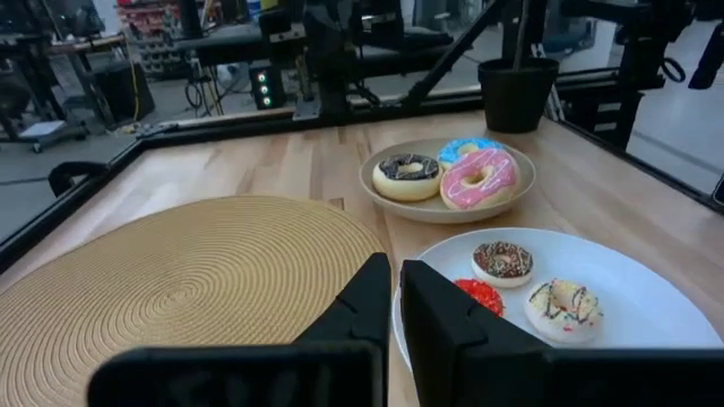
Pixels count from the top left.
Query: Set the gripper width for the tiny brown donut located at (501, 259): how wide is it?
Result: about 47 millimeters
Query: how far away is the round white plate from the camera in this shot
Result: about 238 millimeters
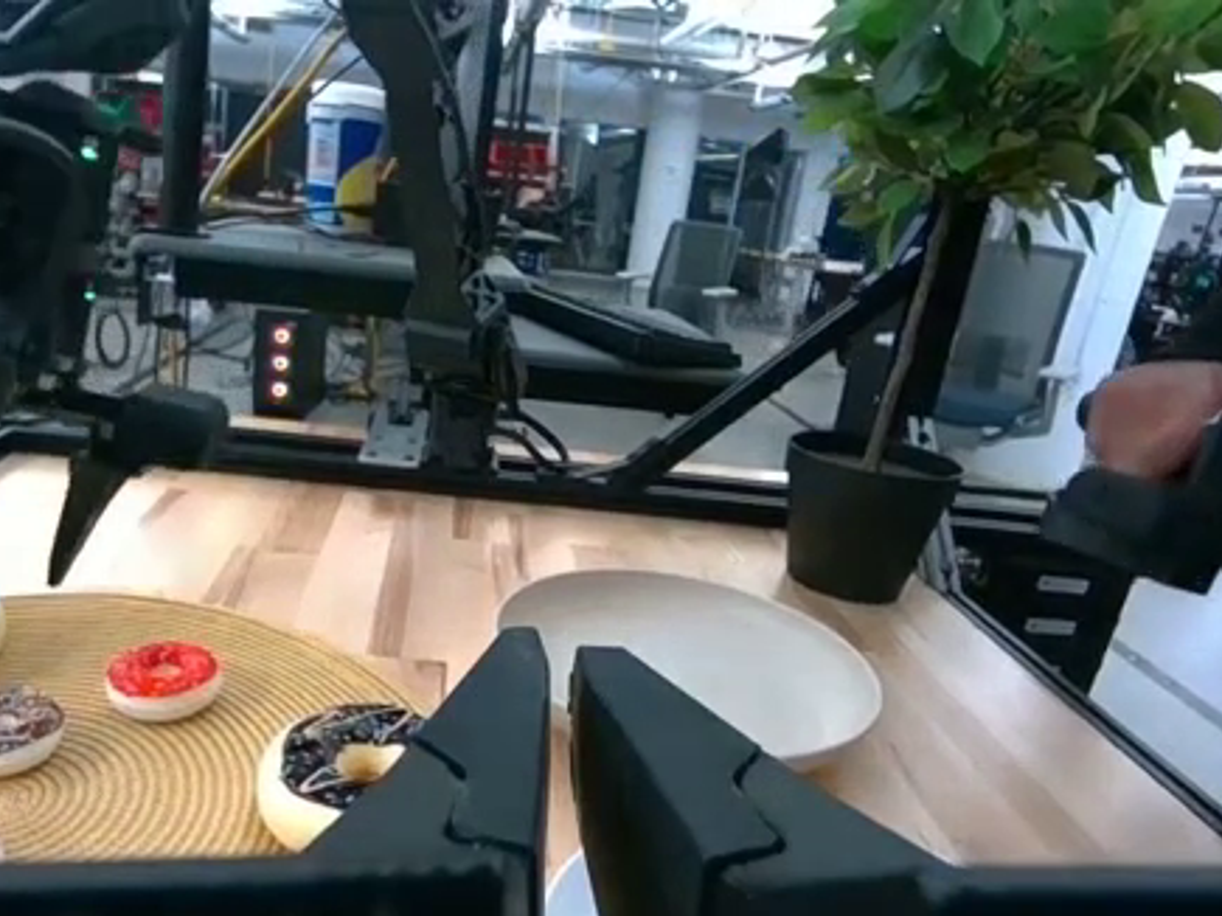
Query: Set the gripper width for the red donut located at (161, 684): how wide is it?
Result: about 52 millimeters
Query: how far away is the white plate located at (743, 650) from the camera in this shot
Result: about 558 millimeters
